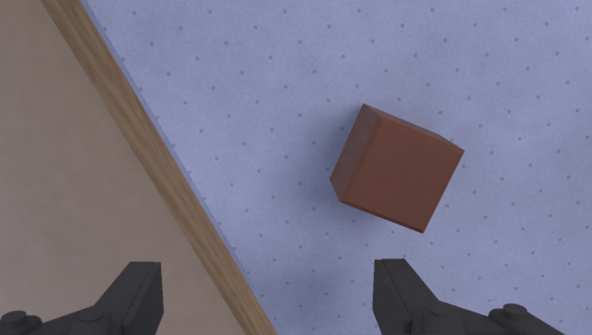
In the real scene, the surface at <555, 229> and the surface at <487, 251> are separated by 0.022 metres, point to point.
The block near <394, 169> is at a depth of 0.134 metres.
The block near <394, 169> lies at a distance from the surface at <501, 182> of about 0.046 metres.
